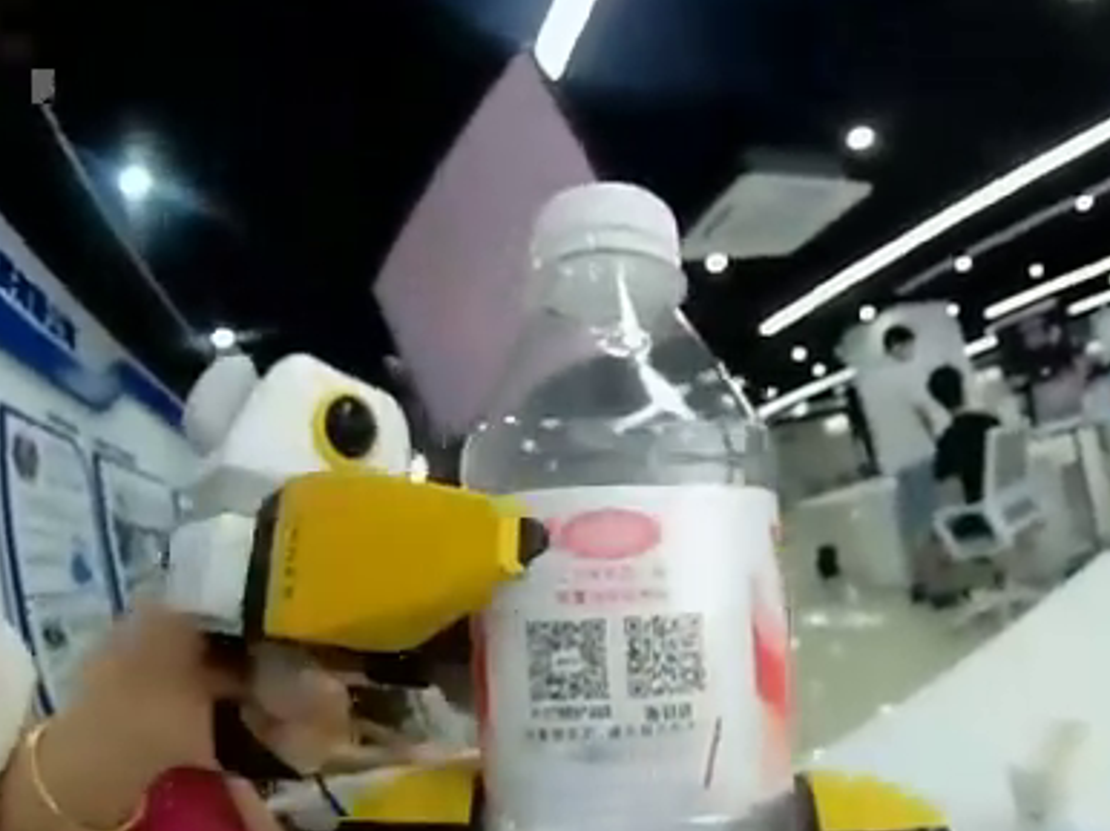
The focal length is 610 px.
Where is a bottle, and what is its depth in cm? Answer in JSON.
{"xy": [634, 659], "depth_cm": 8.2}
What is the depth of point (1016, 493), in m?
2.499
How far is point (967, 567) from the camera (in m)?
3.097
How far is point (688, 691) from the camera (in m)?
0.082
